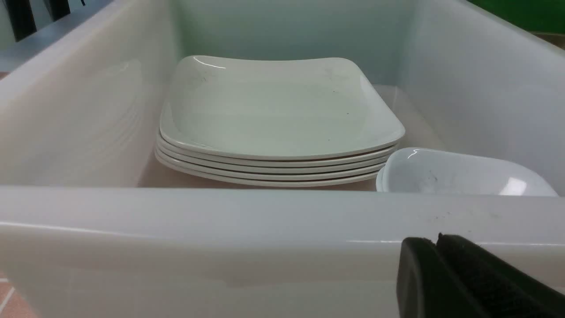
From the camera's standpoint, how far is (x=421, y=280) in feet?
0.31

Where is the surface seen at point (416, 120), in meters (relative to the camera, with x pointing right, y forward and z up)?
(0.174, 0.526, 0.057)

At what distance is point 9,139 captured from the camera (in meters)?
0.21

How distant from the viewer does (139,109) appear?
0.40m

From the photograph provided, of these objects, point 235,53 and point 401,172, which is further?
point 235,53

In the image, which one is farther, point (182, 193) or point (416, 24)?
point (416, 24)

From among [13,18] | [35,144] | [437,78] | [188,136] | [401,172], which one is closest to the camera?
[35,144]

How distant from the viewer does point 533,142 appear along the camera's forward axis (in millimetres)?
334

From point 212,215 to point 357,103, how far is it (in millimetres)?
341

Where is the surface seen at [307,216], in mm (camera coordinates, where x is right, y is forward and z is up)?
(9, 148, -20)

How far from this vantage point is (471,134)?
0.42 m

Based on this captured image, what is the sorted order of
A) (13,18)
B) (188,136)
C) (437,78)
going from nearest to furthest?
(188,136) < (437,78) < (13,18)

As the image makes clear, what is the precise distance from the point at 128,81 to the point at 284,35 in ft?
0.91

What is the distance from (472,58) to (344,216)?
1.170 feet

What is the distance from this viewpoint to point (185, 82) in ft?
1.56

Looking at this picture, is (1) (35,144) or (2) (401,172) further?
(2) (401,172)

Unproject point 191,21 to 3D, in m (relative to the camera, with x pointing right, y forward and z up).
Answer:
(-0.132, 0.572, 0.203)

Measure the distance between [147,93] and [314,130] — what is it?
0.591 feet

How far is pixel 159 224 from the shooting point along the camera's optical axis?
147 millimetres

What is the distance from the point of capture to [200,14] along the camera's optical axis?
56.7cm

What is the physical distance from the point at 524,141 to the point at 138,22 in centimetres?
38.6

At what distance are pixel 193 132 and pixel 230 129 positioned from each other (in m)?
0.04

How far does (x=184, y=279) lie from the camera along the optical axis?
158mm
